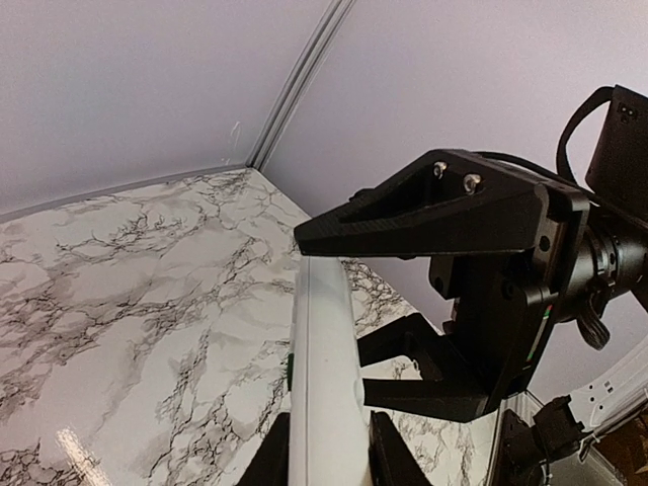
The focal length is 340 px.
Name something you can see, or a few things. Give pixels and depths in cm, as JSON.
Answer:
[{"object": "remote control", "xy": [324, 375], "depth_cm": 8.3}]

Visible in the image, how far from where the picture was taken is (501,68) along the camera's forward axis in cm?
48.5

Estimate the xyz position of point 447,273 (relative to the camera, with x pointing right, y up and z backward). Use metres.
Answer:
(0.055, -0.011, -0.155)

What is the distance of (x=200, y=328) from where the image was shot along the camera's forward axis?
0.375 metres

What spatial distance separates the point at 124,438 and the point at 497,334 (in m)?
0.308

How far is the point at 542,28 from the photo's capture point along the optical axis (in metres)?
0.425

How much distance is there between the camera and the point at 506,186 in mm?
95

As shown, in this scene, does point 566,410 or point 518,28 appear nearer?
point 566,410

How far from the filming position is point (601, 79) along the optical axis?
0.400 meters

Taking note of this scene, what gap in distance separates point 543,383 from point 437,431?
346 millimetres

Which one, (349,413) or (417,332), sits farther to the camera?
(417,332)

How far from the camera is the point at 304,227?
0.372 feet

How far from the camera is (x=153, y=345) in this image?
324 millimetres

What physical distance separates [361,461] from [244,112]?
67.4 centimetres

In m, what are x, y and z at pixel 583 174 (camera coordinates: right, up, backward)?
(0.435, 0.129, -0.467)

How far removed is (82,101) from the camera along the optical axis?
33.7 centimetres

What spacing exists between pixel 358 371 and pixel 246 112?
0.647 metres

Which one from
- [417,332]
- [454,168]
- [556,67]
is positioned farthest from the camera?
[556,67]
